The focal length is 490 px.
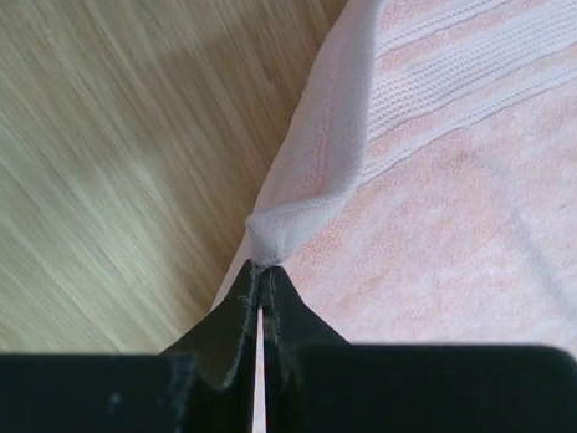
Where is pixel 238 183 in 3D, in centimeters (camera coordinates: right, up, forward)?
(-2.7, 1.8, 25.8)

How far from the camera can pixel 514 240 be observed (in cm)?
37.1

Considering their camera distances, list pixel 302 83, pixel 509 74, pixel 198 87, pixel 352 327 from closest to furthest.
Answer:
pixel 198 87 → pixel 302 83 → pixel 509 74 → pixel 352 327

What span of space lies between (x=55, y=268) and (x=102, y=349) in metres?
0.058

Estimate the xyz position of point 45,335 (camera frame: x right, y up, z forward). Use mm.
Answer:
(-127, -62, 251)

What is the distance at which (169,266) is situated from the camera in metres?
0.263

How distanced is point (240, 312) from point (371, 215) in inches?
8.36

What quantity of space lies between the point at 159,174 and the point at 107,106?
0.041 meters

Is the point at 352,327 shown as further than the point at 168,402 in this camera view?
Yes

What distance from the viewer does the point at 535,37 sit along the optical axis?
298 millimetres

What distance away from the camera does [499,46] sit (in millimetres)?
290

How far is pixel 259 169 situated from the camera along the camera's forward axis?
0.853 feet

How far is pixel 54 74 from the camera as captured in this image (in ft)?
0.663

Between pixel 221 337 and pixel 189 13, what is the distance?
0.565ft

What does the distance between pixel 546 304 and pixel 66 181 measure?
39.3 centimetres

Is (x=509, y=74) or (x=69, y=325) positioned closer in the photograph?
(x=69, y=325)

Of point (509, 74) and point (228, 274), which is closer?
point (228, 274)

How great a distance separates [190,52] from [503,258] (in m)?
0.279

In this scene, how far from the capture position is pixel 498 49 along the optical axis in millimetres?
290

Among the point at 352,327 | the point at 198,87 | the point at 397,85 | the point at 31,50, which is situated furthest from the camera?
the point at 352,327

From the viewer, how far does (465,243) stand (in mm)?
350

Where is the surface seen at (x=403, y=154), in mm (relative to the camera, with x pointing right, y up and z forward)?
(69, 37, 294)

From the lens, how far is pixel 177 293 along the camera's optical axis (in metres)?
0.272
